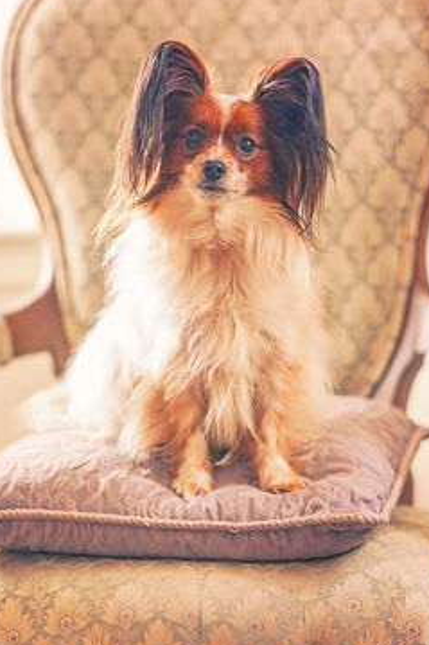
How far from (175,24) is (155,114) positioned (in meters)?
0.71

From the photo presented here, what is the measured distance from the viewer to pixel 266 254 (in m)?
2.35

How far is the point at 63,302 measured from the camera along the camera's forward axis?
2889 mm

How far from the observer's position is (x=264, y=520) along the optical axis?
2193 millimetres

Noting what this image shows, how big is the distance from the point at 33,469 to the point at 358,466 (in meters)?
0.43

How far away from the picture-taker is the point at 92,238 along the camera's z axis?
2.87m

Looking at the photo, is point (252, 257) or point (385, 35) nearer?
point (252, 257)

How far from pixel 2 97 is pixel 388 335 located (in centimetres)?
75

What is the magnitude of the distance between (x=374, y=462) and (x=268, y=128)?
1.53 feet

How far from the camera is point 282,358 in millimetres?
2376

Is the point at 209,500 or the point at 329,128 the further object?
the point at 329,128

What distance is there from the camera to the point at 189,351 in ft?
7.66

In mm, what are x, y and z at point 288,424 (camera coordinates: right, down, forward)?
(99, 138, 2366)

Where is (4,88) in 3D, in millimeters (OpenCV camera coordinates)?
(-348, -386, 2920)

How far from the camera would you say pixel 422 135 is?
278cm

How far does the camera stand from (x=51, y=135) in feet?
9.52

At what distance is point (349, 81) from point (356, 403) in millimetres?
542

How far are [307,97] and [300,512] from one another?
528 millimetres

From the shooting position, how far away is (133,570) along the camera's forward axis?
221 cm

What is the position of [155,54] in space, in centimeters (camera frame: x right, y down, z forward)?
(-7, -33, 221)
